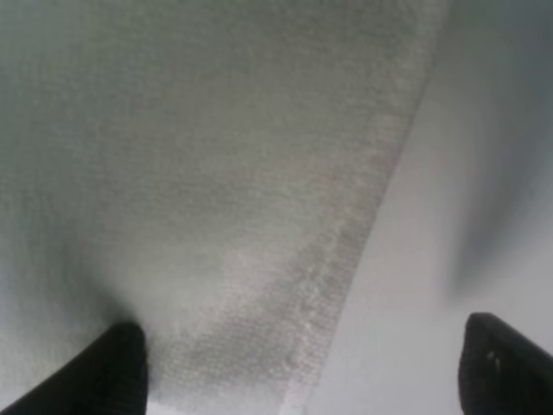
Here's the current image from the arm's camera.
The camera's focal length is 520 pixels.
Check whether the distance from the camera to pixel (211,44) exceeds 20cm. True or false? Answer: false
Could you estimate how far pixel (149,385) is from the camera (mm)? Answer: 127mm or so.
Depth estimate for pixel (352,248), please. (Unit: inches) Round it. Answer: Depth: 5in.
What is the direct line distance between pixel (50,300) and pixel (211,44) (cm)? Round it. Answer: The distance is about 7cm.
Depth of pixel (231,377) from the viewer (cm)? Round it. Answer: The camera is 13cm from pixel (231,377).
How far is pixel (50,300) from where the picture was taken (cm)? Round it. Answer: Somewhere near 12cm.
